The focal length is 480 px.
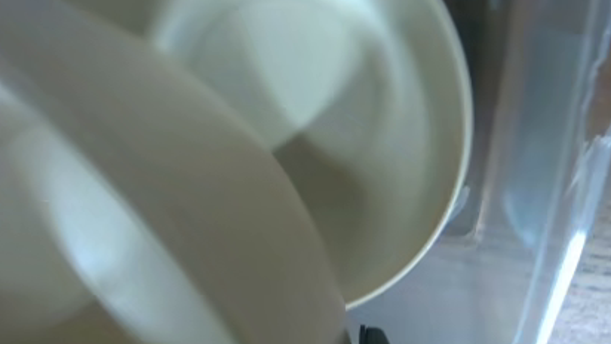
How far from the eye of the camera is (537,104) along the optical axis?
0.231 m

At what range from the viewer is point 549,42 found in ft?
0.722

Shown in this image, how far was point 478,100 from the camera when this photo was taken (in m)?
0.237

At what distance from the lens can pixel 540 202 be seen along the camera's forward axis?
247mm

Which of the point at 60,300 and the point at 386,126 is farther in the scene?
the point at 386,126

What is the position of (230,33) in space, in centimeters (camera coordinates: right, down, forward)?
(-3.4, -6.3, 22.2)

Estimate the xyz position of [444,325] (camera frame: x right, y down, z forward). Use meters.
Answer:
(0.085, 0.094, 0.288)

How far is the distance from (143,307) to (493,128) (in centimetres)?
18.4

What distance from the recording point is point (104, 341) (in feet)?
0.471

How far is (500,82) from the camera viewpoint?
0.231 metres

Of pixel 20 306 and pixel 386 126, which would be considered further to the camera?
pixel 386 126

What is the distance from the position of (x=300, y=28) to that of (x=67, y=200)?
0.408ft

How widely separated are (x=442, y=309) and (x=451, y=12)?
169mm

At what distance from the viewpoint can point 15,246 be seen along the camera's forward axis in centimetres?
14.5

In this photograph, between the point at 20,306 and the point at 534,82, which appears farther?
the point at 534,82

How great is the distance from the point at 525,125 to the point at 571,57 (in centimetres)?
3.7

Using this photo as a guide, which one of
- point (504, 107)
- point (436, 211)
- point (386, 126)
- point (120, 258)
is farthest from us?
point (504, 107)

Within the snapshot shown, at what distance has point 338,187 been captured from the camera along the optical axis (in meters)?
0.229

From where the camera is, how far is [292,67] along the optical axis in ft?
0.733

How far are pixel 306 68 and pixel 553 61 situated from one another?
0.117 meters

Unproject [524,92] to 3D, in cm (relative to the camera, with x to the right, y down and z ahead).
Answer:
(10.7, -3.9, 23.0)

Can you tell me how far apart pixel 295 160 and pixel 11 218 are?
125mm

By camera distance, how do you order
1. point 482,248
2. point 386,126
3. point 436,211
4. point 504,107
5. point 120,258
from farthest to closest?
point 482,248
point 504,107
point 386,126
point 436,211
point 120,258
